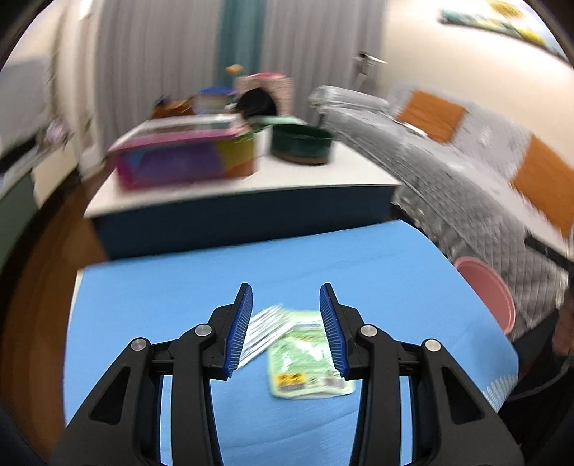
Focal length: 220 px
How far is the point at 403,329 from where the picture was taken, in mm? 264 mm
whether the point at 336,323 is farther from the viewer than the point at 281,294 No
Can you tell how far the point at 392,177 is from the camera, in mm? 433 mm
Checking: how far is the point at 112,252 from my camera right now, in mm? 289 mm
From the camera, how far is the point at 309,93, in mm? 1892 mm
